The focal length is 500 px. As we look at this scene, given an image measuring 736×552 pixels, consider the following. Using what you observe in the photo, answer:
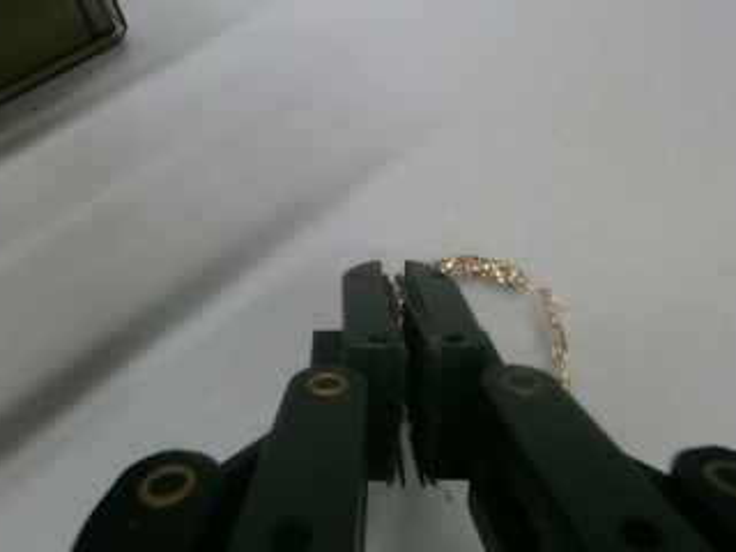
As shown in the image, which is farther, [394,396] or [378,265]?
[378,265]

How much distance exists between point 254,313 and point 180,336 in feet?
0.057

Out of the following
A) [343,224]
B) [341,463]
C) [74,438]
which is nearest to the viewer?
[341,463]

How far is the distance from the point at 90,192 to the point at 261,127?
0.048 m

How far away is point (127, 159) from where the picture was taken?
130 millimetres

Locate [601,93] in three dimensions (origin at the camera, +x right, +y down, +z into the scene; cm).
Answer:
(7.0, -5.5, 15.4)

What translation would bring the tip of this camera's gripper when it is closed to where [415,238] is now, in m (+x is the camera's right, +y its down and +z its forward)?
(0.009, -0.017, 0.014)

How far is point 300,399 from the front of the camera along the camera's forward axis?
0.219 feet

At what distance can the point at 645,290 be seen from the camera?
5.03 inches

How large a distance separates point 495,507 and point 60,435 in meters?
0.088

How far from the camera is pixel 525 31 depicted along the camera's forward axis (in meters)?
0.162

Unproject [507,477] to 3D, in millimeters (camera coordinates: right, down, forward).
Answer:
(17, 25, 63)

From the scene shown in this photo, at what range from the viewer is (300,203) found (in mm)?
129

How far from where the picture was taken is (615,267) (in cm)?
13.0

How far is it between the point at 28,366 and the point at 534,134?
0.467 feet

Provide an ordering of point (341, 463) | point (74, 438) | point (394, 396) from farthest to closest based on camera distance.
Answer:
point (74, 438) → point (394, 396) → point (341, 463)

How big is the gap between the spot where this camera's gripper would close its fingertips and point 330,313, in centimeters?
1.3

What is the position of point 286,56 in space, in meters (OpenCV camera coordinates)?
(-0.025, -0.066, 0.149)

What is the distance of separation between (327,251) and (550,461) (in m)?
0.080

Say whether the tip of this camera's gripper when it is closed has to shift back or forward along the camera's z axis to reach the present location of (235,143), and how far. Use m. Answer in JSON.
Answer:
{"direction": "forward", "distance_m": 0.021}

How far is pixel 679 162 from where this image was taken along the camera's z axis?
145 mm

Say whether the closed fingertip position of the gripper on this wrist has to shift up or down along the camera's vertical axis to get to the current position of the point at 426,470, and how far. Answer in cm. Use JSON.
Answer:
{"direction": "down", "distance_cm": 2.4}

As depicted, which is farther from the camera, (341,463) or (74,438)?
(74,438)

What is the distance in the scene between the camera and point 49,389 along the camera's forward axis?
0.344 feet

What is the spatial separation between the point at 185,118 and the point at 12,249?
0.056m

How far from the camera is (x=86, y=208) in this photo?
0.404ft
